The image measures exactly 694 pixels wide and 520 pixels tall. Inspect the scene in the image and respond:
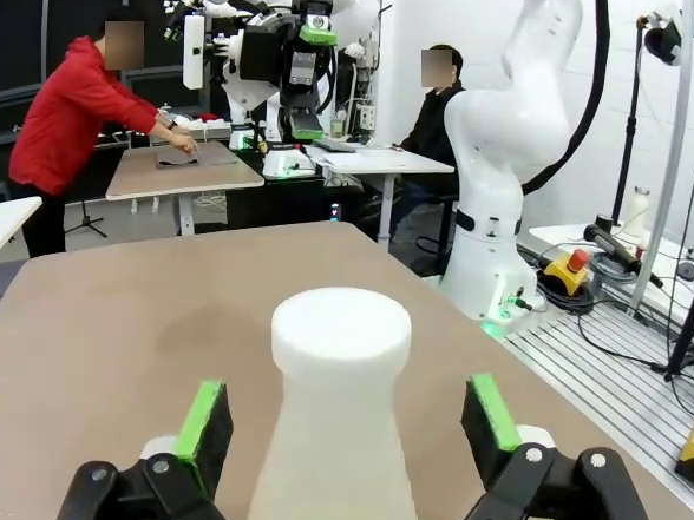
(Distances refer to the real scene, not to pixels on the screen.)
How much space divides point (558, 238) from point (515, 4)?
2494mm

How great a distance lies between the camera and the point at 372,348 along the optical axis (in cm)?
13.7

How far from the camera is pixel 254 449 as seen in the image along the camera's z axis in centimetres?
29.1

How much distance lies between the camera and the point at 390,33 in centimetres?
417.2

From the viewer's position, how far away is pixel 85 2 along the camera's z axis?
119.06 inches

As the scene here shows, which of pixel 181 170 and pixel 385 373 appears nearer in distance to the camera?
pixel 385 373

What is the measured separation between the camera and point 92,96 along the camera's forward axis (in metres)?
1.276

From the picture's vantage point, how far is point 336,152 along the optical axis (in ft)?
6.742

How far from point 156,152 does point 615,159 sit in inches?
104.36

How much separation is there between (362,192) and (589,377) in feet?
5.859

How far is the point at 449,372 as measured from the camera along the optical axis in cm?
39.2

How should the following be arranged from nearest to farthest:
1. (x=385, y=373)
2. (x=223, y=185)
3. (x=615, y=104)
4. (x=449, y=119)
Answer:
(x=385, y=373) → (x=449, y=119) → (x=223, y=185) → (x=615, y=104)

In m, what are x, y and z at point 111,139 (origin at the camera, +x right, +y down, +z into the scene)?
(-2.120, -1.096, 3.352)

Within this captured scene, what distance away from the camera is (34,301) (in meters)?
0.464

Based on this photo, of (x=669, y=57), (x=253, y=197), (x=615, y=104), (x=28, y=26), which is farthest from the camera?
(x=28, y=26)

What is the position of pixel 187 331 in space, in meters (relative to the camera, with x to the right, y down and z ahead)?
(-0.172, 0.077, 0.432)

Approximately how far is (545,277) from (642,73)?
6.442 feet

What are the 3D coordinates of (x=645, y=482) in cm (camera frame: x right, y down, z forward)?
(23.7, 17.5, 24.6)

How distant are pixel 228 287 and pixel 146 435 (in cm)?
26.2

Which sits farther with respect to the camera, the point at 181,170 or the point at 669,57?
the point at 181,170

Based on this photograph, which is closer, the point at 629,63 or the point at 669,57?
the point at 669,57

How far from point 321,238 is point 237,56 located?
36.8cm

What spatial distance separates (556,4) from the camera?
0.553 m
